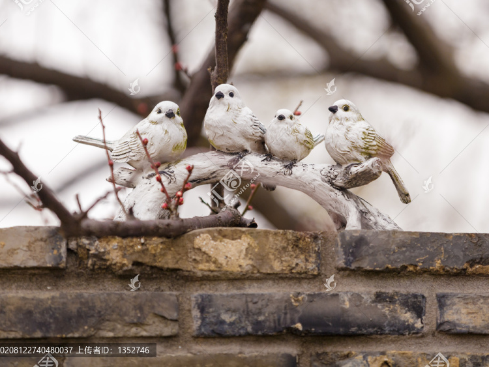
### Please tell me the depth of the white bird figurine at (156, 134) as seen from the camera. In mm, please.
~820 millimeters.

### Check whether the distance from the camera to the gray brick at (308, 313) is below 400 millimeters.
Nope.

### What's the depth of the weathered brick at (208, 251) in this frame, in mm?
~737 millimeters.

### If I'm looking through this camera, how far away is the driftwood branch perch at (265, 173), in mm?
~820 millimeters.

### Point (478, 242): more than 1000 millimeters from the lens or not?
Nope.

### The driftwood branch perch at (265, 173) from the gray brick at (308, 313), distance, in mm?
~165 millimeters.

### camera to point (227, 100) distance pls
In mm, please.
~836 millimeters.

